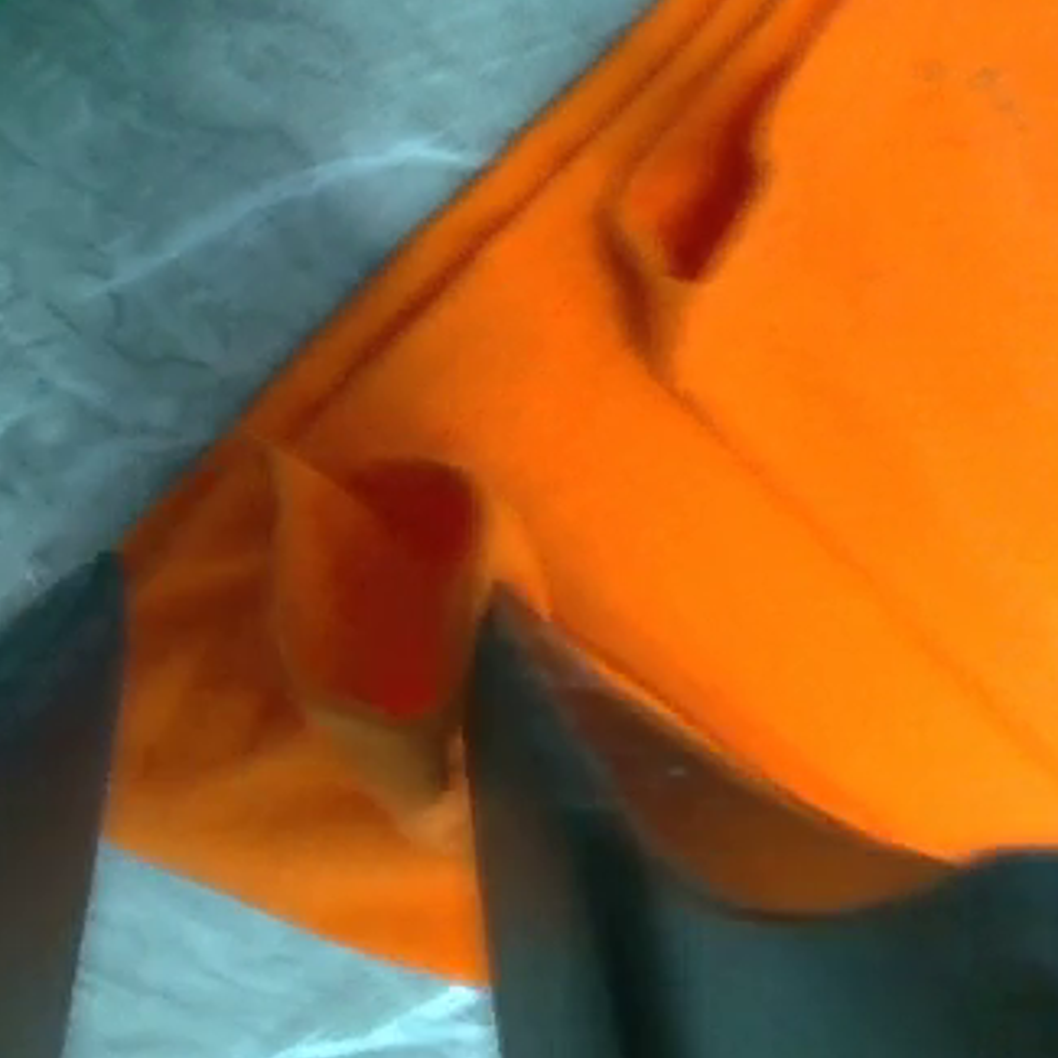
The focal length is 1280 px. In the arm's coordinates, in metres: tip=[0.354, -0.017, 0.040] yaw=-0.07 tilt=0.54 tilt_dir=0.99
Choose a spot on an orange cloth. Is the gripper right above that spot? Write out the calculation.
Orange cloth: pixel (900, 359)
Going straight down, the gripper lands at: (290, 599)
Error right in the image ≈ 0.091 m
Error up in the image ≈ 0.016 m
Image right, in the arm's axes = (cos(yaw), sin(yaw)) = (cos(-0.07), sin(-0.07)) = (0.998, -0.070)
Image up, in the arm's axes = (-sin(yaw), cos(yaw)) = (0.070, 0.998)
Move = error right * image right + error up * image up = 0.091 * (0.998, -0.070) + 0.016 * (0.070, 0.998) = (0.092, 0.010) m
Target = tip + move = (0.354, -0.017) + (0.092, 0.010) = (0.446, -0.007) m
Distance to move = sqrt(0.092^2 + 0.010^2) = 0.093 m
Lined up (within 0.02 m)? 0.093 >= 0.02, so no
